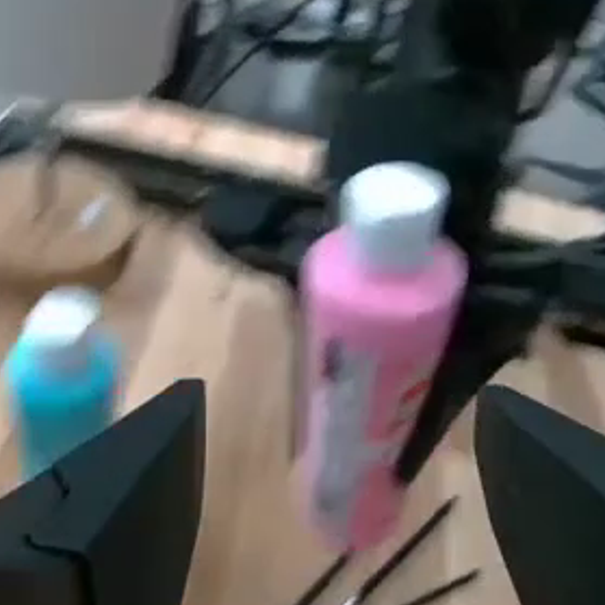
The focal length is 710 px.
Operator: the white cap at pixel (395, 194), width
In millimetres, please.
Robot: 30 mm
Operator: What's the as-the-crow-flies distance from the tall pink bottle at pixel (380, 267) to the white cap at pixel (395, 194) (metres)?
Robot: 0.023 m
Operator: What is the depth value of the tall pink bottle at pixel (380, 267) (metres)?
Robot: 0.213 m
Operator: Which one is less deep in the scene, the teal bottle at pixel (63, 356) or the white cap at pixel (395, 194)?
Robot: the white cap
